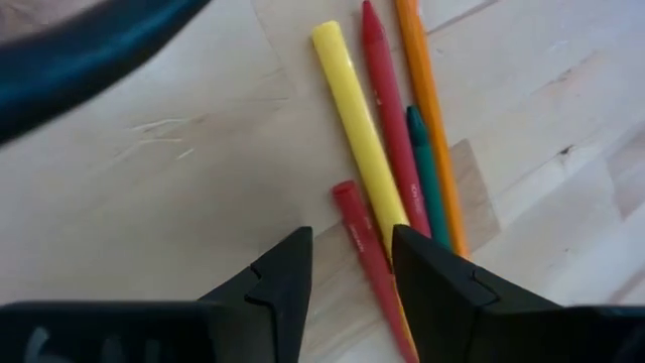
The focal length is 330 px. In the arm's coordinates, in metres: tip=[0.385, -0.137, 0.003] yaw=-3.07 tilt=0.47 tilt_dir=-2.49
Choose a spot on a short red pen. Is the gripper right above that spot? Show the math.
Short red pen: pixel (353, 236)
Going straight down, the gripper lands at: (343, 235)
Offset right in the picture ~ 0.003 m
Offset up in the picture ~ 0.000 m
Picture right, in the arm's axes = (cos(yaw), sin(yaw)) = (cos(-3.07), sin(-3.07)) = (-0.997, -0.072)
Picture up, in the arm's axes = (-sin(yaw), cos(yaw)) = (0.072, -0.997)
Move = offset right * picture right + offset up * picture up = 0.003 * (-0.997, -0.072) + 0.000 * (0.072, -0.997) = (-0.003, 0.000) m
New position = tip + move = (0.385, -0.137) + (-0.003, 0.000) = (0.382, -0.137) m
Length of the move = sqrt((-0.003)**2 + 0.000**2) = 0.003 m
Lined up (within 0.02 m)? 0.003 < 0.02, so yes
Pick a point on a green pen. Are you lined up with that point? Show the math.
Green pen: pixel (428, 171)
Going straight down, the gripper lands at: (343, 235)
Offset right in the picture ~ 0.033 m
Offset up in the picture ~ 0.023 m
Picture right, in the arm's axes = (cos(yaw), sin(yaw)) = (cos(-3.07), sin(-3.07)) = (-0.997, -0.072)
Picture up, in the arm's axes = (-sin(yaw), cos(yaw)) = (0.072, -0.997)
Move = offset right * picture right + offset up * picture up = 0.033 * (-0.997, -0.072) + 0.023 * (0.072, -0.997) = (-0.031, -0.025) m
New position = tip + move = (0.385, -0.137) + (-0.031, -0.025) = (0.354, -0.162) m
Length of the move = sqrt((-0.031)**2 + (-0.025)**2) = 0.040 m
Lined up (within 0.02 m)? 0.040 >= 0.02, so no
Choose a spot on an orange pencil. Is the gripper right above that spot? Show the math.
Orange pencil: pixel (428, 102)
Going straight down, the gripper lands at: (343, 235)
Offset right in the picture ~ 0.032 m
Offset up in the picture ~ 0.048 m
Picture right, in the arm's axes = (cos(yaw), sin(yaw)) = (cos(-3.07), sin(-3.07)) = (-0.997, -0.072)
Picture up, in the arm's axes = (-sin(yaw), cos(yaw)) = (0.072, -0.997)
Move = offset right * picture right + offset up * picture up = 0.032 * (-0.997, -0.072) + 0.048 * (0.072, -0.997) = (-0.028, -0.050) m
New position = tip + move = (0.385, -0.137) + (-0.028, -0.050) = (0.357, -0.187) m
Length of the move = sqrt((-0.028)**2 + (-0.050)**2) = 0.057 m
Lined up (within 0.02 m)? 0.057 >= 0.02, so no
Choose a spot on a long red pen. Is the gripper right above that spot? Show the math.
Long red pen: pixel (388, 122)
Going straight down, the gripper lands at: (343, 235)
Offset right in the picture ~ 0.016 m
Offset up in the picture ~ 0.041 m
Picture right, in the arm's axes = (cos(yaw), sin(yaw)) = (cos(-3.07), sin(-3.07)) = (-0.997, -0.072)
Picture up, in the arm's axes = (-sin(yaw), cos(yaw)) = (0.072, -0.997)
Move = offset right * picture right + offset up * picture up = 0.016 * (-0.997, -0.072) + 0.041 * (0.072, -0.997) = (-0.013, -0.042) m
New position = tip + move = (0.385, -0.137) + (-0.013, -0.042) = (0.372, -0.179) m
Length of the move = sqrt((-0.013)**2 + (-0.042)**2) = 0.044 m
Lined up (within 0.02 m)? 0.044 >= 0.02, so no
